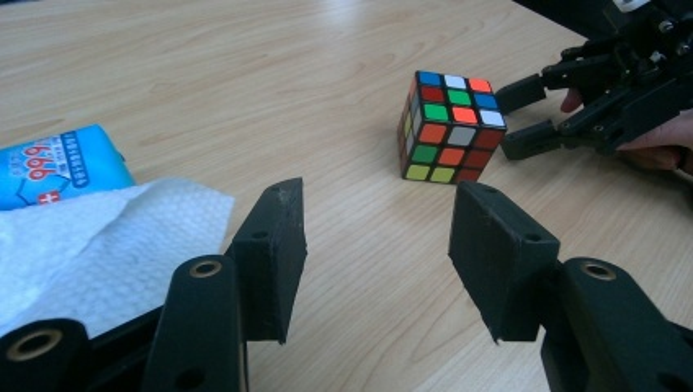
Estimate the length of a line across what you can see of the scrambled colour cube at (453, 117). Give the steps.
Physical span ≈ 7.5 cm
Edges: (444, 182), (459, 77)
Apparent span = √((459 - 444)² + (182 - 77)²) = 106 px
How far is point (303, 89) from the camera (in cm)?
31.6
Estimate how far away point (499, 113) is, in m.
0.23
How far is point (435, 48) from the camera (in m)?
0.39
